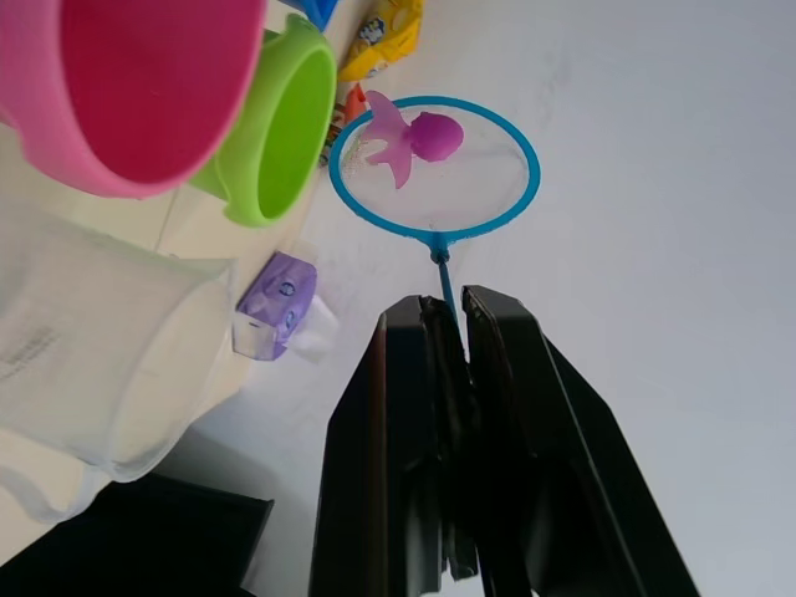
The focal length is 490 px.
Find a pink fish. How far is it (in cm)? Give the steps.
Position in the image: (418, 139)
Edges: (363, 132), (445, 159)
Apparent span = sqrt((445 - 363)**2 + (159 - 132)**2) = 86 px
True span ~ 3.1 cm
Depth = focal length * true span / apparent span = 490 * 3.1 / 86 = 17.7 cm
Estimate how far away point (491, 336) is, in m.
0.072
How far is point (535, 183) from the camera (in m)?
0.185
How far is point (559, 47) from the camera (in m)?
0.641
